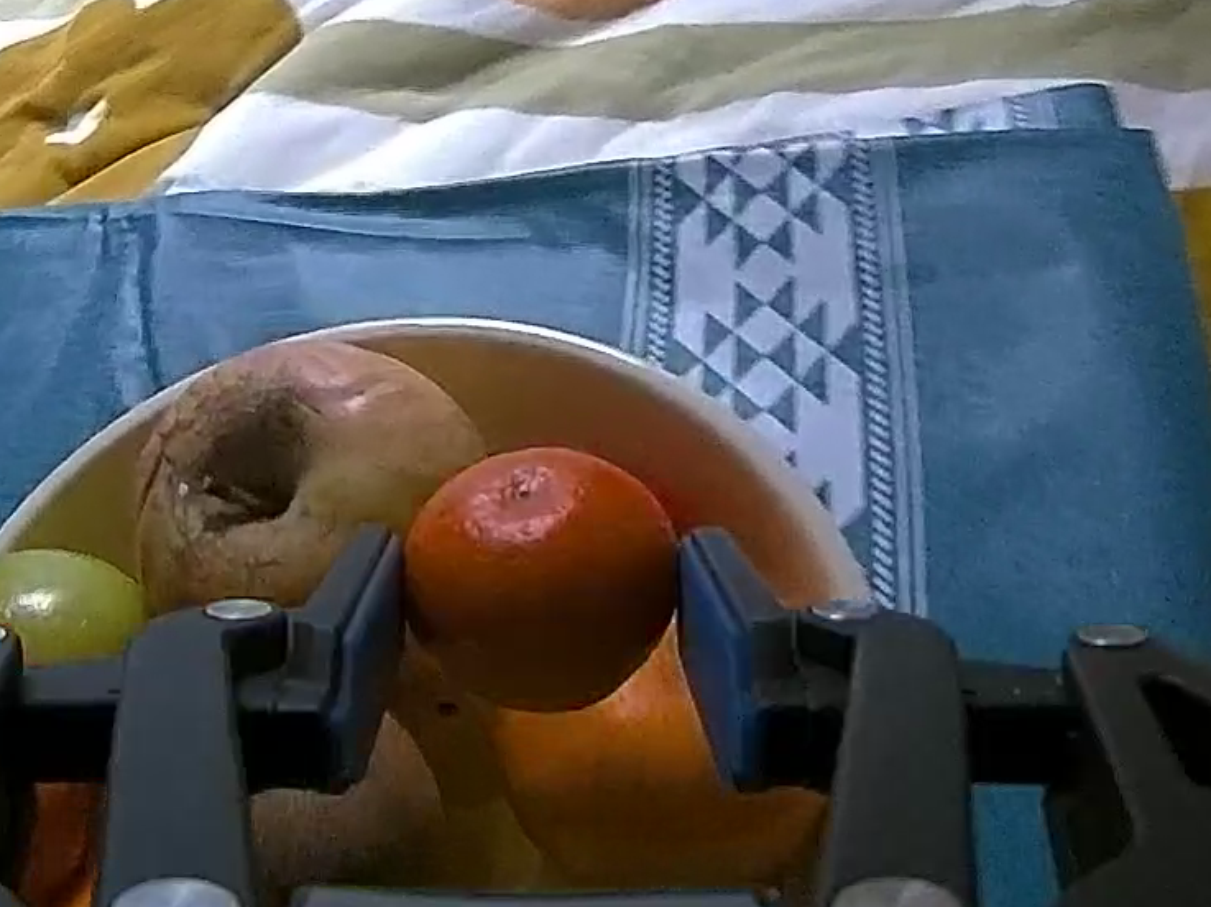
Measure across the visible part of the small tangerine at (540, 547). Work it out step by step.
Physical size ≈ 3.1 cm
Opposite edges: (540, 447), (540, 713)
Size in pixels = 713 - 447 = 266 px
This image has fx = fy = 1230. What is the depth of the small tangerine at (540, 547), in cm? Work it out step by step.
Distance = focal length × physical size / size in pixels = 1230 × 3.1 / 266 = 14.3 cm
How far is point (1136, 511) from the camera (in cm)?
23.5
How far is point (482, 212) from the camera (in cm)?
34.7
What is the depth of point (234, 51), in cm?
75.3
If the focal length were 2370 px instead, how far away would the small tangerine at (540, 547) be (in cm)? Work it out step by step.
Distance = focal length × physical size / size in pixels = 2370 × 3.1 / 266 = 27.6 cm
